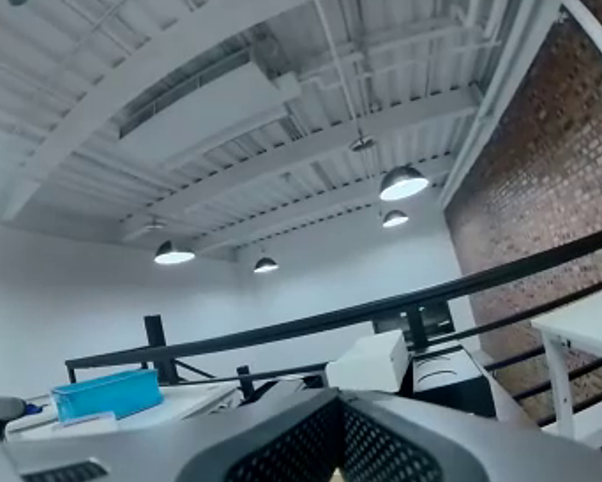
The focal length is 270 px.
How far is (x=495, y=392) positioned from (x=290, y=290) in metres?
5.91

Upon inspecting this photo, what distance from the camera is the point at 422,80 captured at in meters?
2.43

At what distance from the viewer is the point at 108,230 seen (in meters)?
4.19

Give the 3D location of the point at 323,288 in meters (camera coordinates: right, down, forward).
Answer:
(0.514, 1.092, 6.009)

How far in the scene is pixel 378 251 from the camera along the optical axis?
19.036ft

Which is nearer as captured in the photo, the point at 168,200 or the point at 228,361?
the point at 168,200

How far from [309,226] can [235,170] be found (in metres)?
3.04

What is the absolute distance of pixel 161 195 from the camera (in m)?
3.88

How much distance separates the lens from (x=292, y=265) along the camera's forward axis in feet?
20.45

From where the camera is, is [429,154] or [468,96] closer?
[468,96]

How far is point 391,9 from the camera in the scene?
5.367 feet

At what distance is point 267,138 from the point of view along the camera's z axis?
10.247 feet

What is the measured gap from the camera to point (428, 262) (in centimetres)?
546.2

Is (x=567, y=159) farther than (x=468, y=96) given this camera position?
No

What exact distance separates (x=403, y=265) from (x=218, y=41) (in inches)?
210.76

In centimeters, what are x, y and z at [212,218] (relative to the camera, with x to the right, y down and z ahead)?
(-169.7, -44.4, 508.5)

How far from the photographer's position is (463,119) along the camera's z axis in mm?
3158

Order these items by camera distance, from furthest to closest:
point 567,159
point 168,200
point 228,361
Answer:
point 228,361 → point 168,200 → point 567,159

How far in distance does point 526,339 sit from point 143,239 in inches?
259.85

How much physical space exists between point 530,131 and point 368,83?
1647 mm

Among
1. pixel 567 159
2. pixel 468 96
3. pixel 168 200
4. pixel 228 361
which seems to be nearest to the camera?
pixel 567 159

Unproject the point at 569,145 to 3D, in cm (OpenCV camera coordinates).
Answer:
(200.7, -77.7, 137.5)

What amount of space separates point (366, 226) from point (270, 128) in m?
3.68
